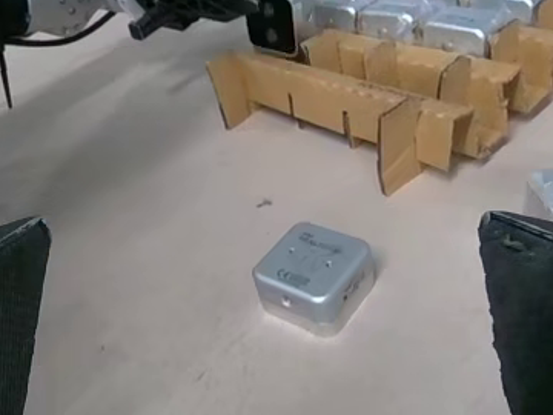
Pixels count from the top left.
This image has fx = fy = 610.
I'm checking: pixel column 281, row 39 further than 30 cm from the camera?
Yes.
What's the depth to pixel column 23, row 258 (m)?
~0.085 m.
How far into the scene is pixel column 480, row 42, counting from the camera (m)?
~0.347 m.
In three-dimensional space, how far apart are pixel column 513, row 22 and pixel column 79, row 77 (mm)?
~359 mm.
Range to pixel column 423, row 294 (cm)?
~27.3 cm.
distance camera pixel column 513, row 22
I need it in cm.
~35.9 cm.
